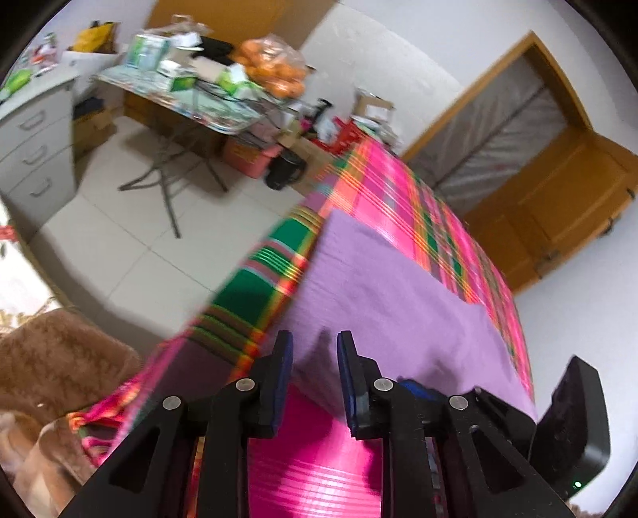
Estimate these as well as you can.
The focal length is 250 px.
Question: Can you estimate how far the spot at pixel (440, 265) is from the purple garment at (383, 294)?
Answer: Approximately 227 mm

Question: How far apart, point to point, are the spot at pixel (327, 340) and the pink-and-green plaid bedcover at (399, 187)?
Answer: Approximately 402 mm

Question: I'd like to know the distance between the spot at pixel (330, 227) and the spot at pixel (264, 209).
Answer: Approximately 1135 mm

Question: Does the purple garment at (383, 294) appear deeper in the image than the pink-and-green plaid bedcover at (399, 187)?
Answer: No

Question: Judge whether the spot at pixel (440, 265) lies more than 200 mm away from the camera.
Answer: Yes

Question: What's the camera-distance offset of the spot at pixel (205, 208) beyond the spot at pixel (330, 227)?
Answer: Approximately 838 mm

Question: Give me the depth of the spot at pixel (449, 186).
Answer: Approximately 1720 mm

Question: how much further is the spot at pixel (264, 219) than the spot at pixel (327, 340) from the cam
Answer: Approximately 1059 mm

